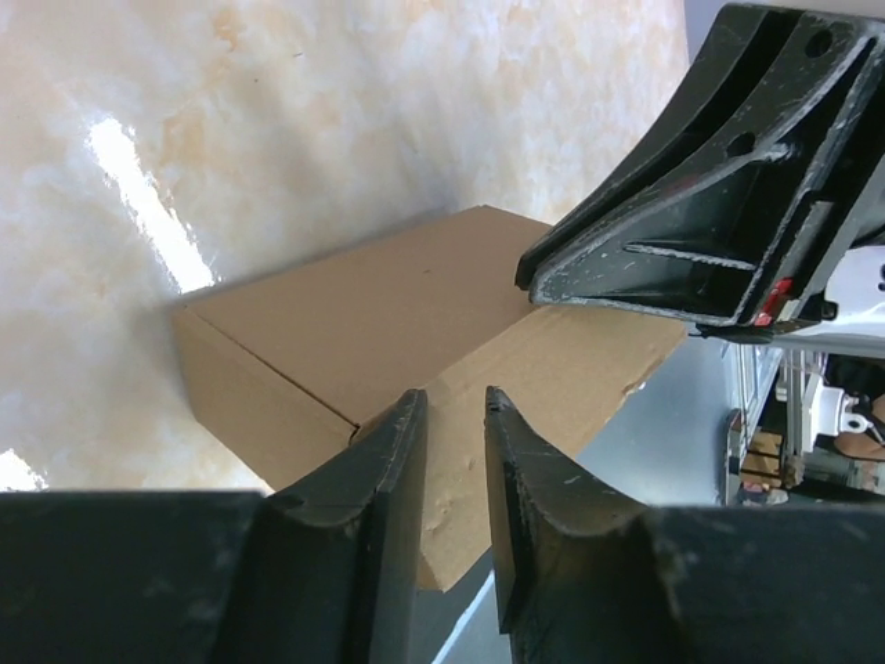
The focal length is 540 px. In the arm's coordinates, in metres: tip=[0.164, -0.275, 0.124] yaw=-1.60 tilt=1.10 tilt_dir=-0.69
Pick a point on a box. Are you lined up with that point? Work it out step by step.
Box: at (299, 353)
Going straight down, the gripper lands at: (429, 398)
Gap right in the image ~ -0.014 m
Gap up in the image ~ 0.011 m
Image right, in the arm's axes = (cos(yaw), sin(yaw)) = (cos(-1.60), sin(-1.60)) = (-0.029, -1.000)
Image up, in the arm's axes = (-sin(yaw), cos(yaw)) = (1.000, -0.029)
Move = gap right * image right + gap up * image up = -0.014 * (-0.029, -1.000) + 0.011 * (1.000, -0.029) = (0.011, 0.014) m
Goal = tip + move = (0.164, -0.275) + (0.011, 0.014) = (0.175, -0.261) m
Distance to move = sqrt(0.011**2 + 0.014**2) = 0.018 m
Lined up (within 0.02 m)? 0.018 < 0.02, so yes
